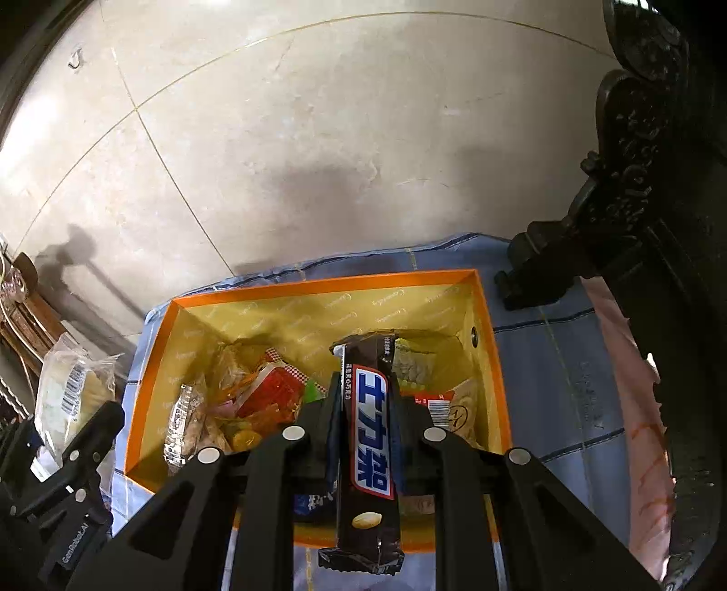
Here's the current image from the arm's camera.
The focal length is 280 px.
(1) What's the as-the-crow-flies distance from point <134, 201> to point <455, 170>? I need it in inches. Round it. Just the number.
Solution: 16
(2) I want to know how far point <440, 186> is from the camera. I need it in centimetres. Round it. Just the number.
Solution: 30
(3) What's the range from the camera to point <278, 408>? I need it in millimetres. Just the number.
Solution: 269
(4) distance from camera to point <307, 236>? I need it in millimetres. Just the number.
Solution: 344
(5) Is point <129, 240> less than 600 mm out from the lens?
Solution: yes
